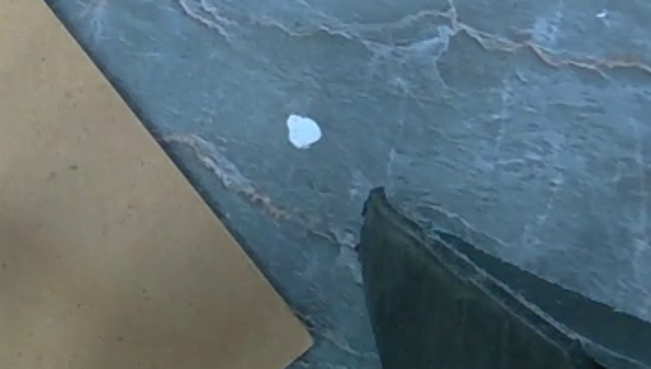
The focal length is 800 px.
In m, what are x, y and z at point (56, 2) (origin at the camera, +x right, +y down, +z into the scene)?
(-0.059, -0.040, 0.167)

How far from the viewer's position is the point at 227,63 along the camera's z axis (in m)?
0.17

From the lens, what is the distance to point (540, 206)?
0.530 feet

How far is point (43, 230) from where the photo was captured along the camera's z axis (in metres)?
0.16

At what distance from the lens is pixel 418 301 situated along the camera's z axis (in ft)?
0.41

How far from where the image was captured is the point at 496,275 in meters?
0.11

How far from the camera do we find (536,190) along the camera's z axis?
162 millimetres

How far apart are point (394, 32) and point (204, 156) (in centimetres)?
4.5

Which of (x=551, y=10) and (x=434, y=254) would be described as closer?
(x=434, y=254)

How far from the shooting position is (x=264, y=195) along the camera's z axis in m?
0.16

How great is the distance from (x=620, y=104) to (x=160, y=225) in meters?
0.09

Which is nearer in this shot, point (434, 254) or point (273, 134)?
point (434, 254)

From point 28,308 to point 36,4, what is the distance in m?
0.07

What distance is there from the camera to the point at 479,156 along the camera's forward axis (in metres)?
0.16

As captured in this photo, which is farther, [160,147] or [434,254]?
[160,147]

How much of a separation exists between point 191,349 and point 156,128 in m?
0.04

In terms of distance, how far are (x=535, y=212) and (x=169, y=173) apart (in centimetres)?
6.9

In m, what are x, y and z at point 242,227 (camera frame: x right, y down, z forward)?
(-0.017, 0.008, 0.161)

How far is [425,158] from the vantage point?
0.534 ft

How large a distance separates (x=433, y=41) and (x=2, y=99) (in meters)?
0.09

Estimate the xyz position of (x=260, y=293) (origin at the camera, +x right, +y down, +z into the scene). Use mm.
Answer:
(-13, 21, 158)
